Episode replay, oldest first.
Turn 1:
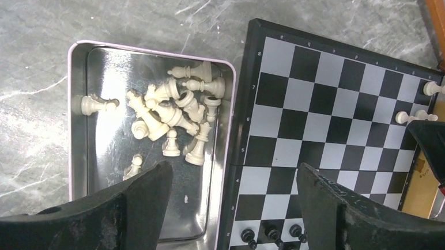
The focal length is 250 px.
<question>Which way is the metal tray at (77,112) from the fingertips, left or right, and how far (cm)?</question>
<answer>Left 12.1 centimeters.</answer>
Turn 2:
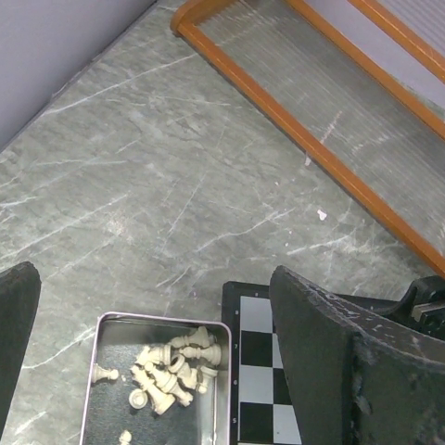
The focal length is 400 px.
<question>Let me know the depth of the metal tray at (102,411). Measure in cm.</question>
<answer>About 34.6 centimeters.</answer>
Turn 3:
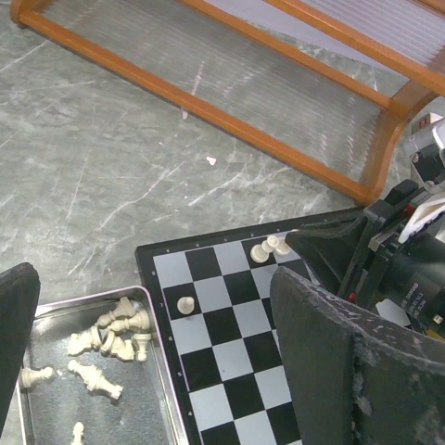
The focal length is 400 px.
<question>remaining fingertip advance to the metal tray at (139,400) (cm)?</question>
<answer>About 2.0 centimeters.</answer>
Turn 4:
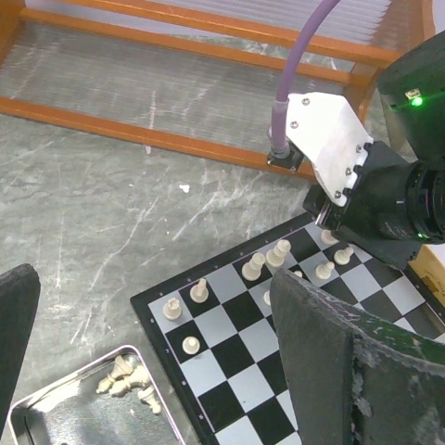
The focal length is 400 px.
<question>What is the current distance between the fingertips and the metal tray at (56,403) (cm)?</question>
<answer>About 27.2 centimeters.</answer>
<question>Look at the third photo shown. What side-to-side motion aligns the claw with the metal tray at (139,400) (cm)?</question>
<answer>Left 2.0 centimeters.</answer>
